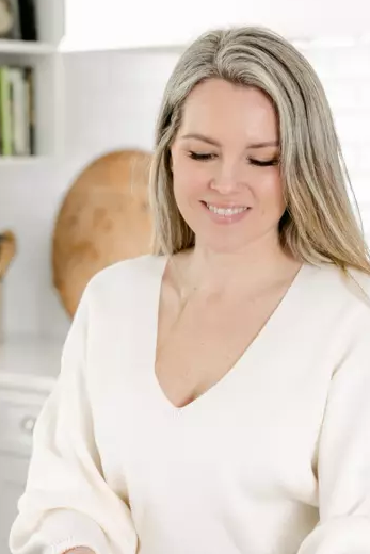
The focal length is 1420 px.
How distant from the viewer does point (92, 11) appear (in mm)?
3387

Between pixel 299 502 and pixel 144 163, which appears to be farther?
pixel 144 163

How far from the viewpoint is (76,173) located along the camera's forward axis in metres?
4.43

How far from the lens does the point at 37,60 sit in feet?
14.3

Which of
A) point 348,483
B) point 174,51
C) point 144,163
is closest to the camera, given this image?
point 348,483

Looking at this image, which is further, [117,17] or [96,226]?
[96,226]

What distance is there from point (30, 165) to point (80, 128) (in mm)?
243

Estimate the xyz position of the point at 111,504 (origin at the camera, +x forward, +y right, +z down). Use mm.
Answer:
(1830, -95, 293)

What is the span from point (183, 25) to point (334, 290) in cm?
153

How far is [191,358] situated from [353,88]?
6.79 feet

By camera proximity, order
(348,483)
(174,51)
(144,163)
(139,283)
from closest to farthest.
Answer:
(348,483) < (139,283) < (144,163) < (174,51)

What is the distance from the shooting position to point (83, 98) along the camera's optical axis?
14.4 feet

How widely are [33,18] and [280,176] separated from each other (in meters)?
2.67

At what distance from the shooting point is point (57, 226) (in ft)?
14.5

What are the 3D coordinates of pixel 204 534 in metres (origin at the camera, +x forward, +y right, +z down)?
(1.77, 0.02, 0.32)

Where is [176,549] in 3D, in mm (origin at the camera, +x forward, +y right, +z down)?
(1780, -11, 341)

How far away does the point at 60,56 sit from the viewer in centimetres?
435

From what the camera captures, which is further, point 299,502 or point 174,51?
point 174,51

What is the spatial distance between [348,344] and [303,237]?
16 cm

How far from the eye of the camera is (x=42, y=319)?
179 inches

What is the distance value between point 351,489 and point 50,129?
284cm

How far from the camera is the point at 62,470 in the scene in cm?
186

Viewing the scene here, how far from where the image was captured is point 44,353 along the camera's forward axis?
415cm
